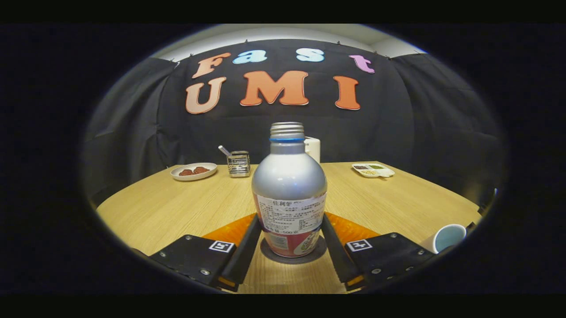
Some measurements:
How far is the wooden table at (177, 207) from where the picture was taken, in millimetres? 256 millimetres.
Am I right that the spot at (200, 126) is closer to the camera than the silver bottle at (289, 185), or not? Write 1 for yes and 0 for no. 0
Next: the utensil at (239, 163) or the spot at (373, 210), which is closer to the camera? The spot at (373, 210).
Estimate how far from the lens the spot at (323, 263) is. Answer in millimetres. 130 millimetres.
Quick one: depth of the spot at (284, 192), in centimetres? 9.7 centimetres.
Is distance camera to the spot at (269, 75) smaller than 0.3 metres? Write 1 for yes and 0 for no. 0
